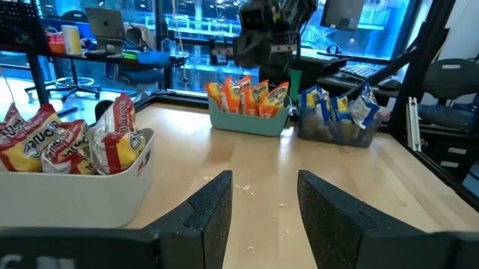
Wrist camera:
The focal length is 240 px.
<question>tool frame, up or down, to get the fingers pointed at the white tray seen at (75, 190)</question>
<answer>down</answer>
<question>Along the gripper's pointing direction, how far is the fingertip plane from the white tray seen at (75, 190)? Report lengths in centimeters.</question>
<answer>12.4</answer>
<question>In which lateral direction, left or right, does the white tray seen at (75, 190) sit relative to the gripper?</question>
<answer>left</answer>
